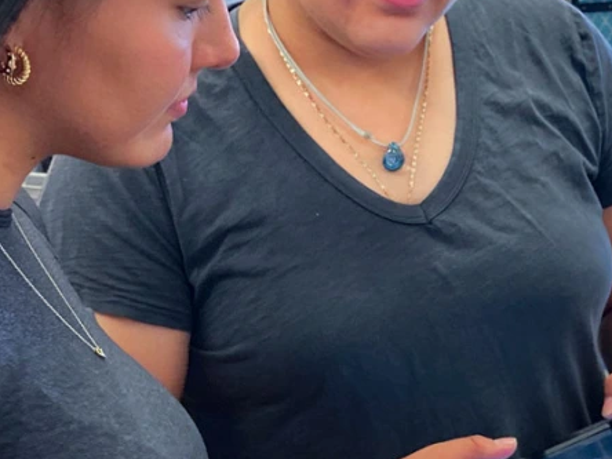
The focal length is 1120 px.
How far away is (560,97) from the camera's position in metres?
1.15

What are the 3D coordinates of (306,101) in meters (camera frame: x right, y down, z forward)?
(0.00, -0.12, 1.07)

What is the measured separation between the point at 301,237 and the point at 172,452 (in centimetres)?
26

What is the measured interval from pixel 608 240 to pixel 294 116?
1.18ft

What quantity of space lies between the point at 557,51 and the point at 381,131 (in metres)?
0.23

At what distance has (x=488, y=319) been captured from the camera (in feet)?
3.36

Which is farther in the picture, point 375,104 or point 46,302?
point 375,104

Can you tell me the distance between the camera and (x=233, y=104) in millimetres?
1049

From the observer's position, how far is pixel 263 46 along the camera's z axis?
3.60ft

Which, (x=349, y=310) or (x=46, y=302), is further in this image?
(x=349, y=310)

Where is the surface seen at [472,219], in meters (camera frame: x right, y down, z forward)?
(0.15, -0.01, 1.03)

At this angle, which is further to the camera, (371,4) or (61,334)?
(371,4)

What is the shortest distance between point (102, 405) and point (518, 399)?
46 centimetres

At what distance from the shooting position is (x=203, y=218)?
3.33 ft

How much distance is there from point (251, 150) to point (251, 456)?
0.29 meters

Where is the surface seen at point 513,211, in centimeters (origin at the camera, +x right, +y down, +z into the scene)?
(20, -2, 106)

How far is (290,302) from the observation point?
99cm

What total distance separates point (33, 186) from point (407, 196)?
166cm

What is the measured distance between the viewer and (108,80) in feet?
2.45

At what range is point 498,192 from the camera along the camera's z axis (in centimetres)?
106

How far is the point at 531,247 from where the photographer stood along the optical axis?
3.42 ft
